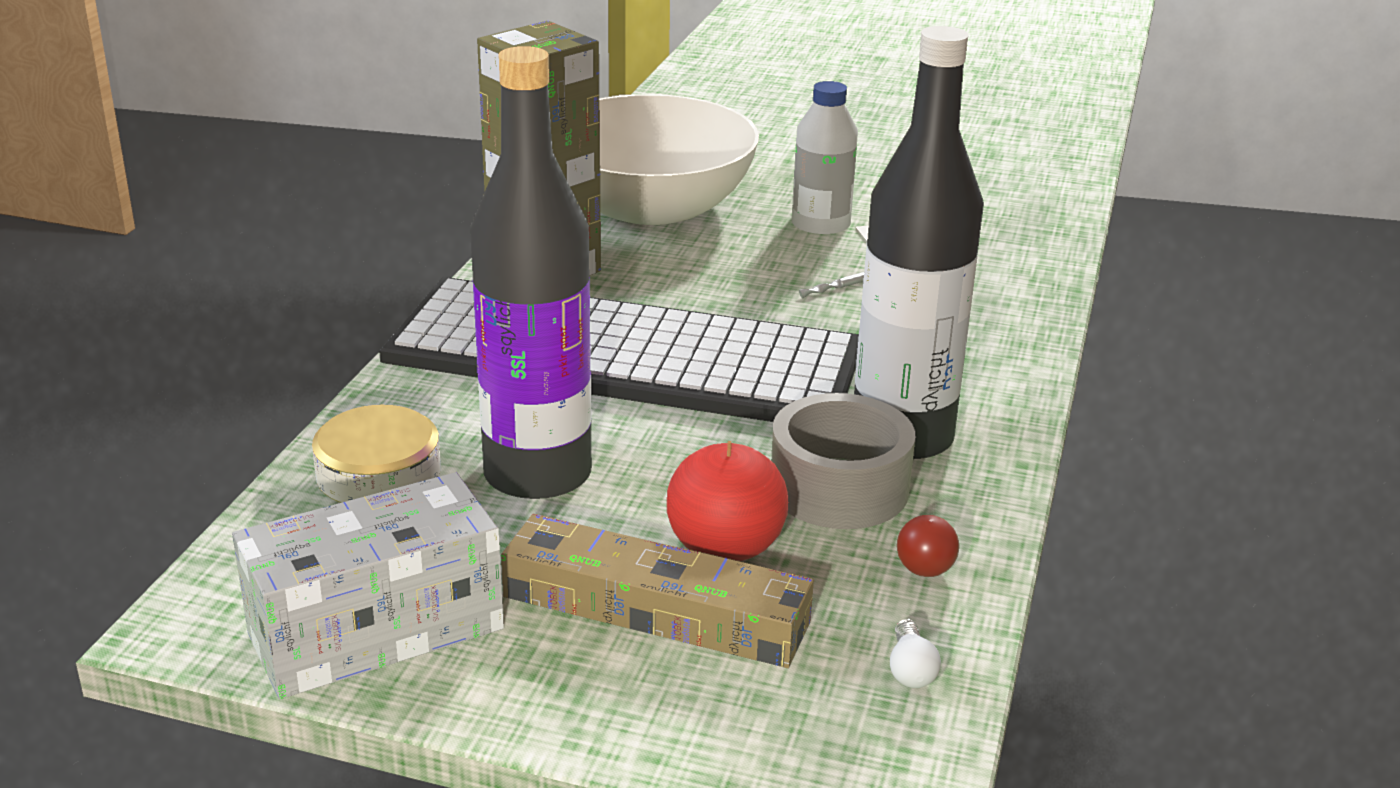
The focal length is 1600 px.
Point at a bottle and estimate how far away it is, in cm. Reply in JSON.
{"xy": [531, 300], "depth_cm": 101.6}
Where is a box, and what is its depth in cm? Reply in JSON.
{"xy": [658, 589], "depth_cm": 95.7}
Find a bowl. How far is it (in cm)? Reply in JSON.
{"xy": [670, 149], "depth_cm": 155.9}
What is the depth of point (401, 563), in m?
0.914
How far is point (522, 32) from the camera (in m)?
1.295
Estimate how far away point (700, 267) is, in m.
1.401
